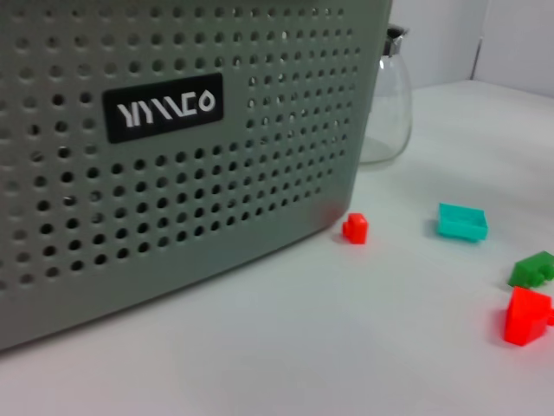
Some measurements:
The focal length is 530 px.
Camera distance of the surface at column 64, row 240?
roughly 22.1 cm
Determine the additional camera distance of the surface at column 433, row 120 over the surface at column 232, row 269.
roughly 34.9 cm
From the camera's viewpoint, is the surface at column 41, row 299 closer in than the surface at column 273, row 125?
yes
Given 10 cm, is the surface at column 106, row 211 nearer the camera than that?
no
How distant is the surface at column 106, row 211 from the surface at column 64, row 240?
roughly 2.0 cm
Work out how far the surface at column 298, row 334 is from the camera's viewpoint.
roughly 26.3 cm
